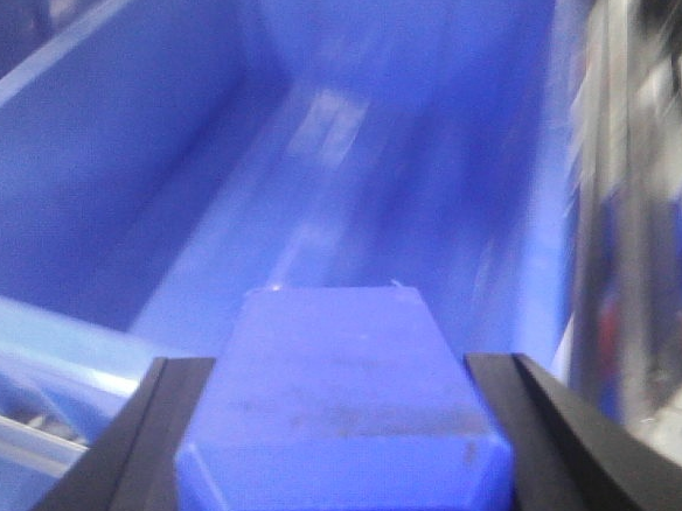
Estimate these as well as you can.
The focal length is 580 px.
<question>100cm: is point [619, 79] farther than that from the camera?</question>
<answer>no</answer>
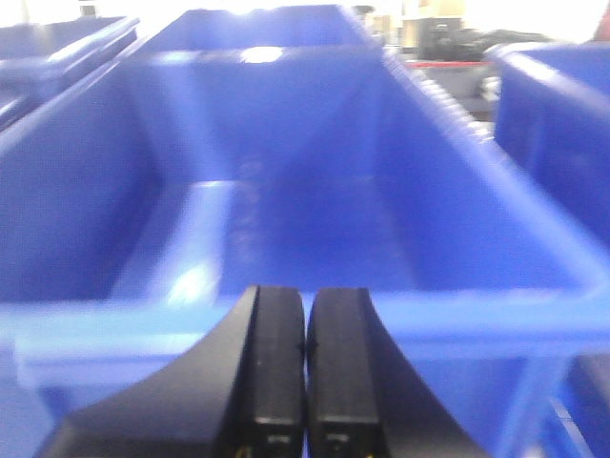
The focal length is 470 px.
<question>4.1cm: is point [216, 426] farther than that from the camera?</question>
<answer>yes</answer>
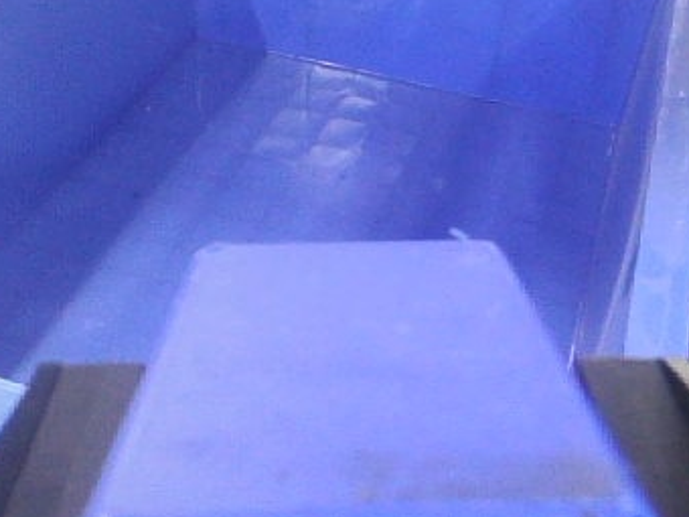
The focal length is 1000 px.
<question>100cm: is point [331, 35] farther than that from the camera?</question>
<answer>no</answer>
